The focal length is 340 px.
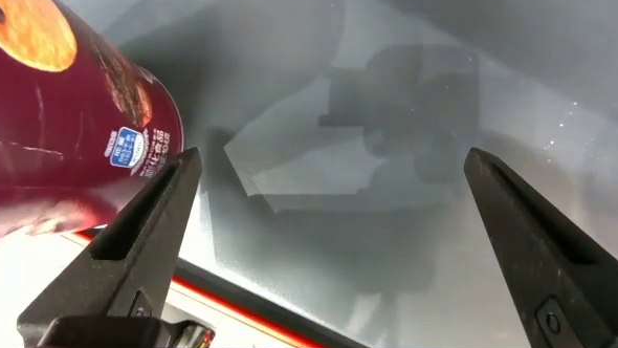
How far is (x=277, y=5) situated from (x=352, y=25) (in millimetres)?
34

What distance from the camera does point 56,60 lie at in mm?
78

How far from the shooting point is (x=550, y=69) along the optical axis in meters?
0.156

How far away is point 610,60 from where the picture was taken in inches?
6.26

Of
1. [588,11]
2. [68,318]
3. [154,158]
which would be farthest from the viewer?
[588,11]

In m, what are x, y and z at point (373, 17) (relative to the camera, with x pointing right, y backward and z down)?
(0.028, -0.150, -0.068)

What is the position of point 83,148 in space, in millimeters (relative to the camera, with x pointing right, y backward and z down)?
(-62, -92, -7)

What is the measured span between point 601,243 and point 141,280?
183mm

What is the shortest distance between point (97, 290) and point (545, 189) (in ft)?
0.554

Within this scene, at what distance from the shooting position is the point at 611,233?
6.04 inches

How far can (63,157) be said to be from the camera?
86 millimetres

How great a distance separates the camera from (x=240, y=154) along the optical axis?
0.152m

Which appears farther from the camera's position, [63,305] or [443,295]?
[443,295]

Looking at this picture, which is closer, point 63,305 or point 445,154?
point 63,305

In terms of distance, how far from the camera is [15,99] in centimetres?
6.9

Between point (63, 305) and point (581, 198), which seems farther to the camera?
point (581, 198)

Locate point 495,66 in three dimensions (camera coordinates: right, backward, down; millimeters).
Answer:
(83, -153, -48)

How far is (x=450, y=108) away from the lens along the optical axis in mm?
150

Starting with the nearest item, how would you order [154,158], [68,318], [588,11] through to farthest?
1. [68,318]
2. [154,158]
3. [588,11]

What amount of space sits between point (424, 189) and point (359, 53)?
6.5 centimetres

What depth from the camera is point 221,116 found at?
0.151 m

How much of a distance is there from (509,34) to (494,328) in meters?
0.130

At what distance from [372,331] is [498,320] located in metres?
0.054
